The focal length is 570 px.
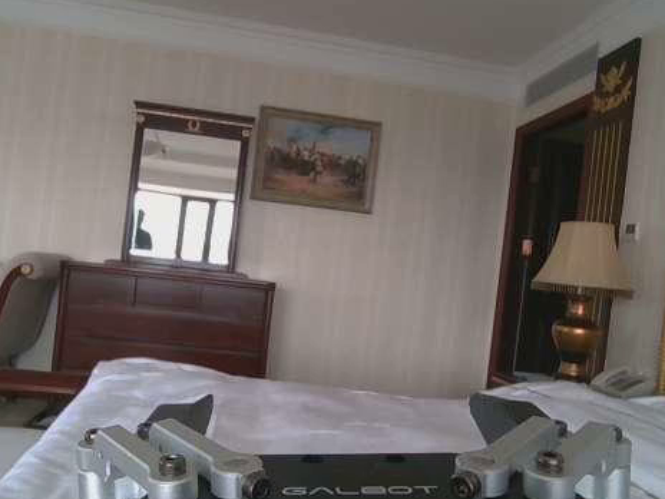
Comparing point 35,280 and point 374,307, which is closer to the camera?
point 35,280

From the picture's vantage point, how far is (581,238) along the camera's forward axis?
2.568m

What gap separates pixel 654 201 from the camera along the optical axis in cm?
257.0

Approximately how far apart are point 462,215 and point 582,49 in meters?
1.213

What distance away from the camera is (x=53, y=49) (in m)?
3.434

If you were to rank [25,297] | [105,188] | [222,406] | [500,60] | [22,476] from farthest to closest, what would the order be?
[500,60]
[105,188]
[25,297]
[222,406]
[22,476]

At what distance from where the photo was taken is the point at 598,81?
10.031 ft

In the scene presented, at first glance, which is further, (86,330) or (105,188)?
(105,188)

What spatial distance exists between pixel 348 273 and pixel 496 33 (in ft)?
5.631

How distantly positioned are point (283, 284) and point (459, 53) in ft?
6.275

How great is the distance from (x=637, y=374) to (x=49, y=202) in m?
3.268

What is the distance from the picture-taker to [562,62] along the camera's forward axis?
11.407 ft

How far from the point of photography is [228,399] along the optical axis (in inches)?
52.35

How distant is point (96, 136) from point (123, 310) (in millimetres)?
1172

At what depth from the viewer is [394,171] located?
381.7 centimetres

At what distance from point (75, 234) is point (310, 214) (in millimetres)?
1473

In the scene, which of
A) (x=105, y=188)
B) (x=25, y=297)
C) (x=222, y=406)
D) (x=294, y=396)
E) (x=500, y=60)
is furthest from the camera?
(x=500, y=60)

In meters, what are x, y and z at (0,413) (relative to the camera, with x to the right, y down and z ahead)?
(-1.721, 0.852, 2.815)

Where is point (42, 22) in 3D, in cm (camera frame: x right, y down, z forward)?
(-176.9, -138.3, 342.3)

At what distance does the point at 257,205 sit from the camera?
3.643 metres

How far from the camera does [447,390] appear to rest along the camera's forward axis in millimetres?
3831

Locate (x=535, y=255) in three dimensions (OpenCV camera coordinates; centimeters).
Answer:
(132.9, 4.7, 375.8)
